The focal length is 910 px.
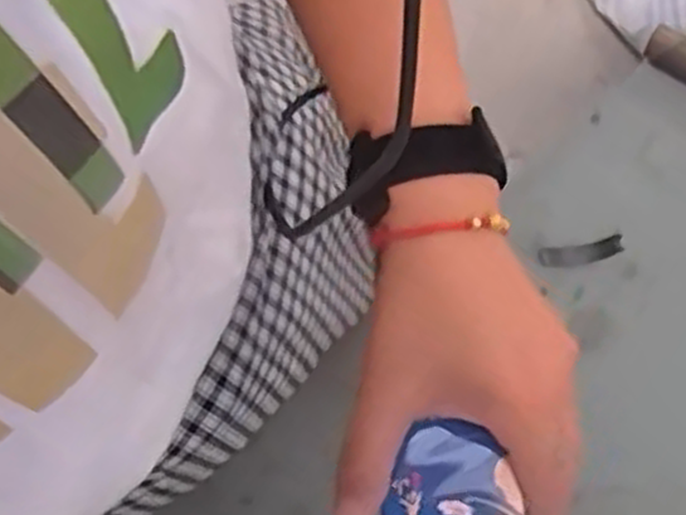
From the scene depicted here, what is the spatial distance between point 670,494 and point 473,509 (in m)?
0.367

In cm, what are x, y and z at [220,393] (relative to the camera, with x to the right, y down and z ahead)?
(-5.5, 6.4, 43.7)

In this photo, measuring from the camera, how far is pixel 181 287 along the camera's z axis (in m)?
0.303

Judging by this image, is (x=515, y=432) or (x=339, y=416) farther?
(x=339, y=416)

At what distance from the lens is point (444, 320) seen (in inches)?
13.38

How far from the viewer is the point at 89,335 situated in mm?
264

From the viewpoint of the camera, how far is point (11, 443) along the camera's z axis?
267 mm

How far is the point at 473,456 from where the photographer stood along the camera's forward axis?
354 mm

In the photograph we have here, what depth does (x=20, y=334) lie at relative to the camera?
9.88 inches

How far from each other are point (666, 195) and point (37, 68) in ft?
1.824

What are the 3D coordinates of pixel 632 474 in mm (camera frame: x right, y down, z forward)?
(216, 162, 654)

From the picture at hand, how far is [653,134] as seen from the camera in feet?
2.274

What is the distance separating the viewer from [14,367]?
0.837ft

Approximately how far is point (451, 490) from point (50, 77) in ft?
0.689

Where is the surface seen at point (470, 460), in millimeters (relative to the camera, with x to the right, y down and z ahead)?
(50, 80, 353)

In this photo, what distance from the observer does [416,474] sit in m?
0.354

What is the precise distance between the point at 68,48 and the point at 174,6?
4.4 centimetres

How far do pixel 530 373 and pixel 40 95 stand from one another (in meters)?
0.196

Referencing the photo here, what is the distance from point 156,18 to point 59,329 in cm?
8.8
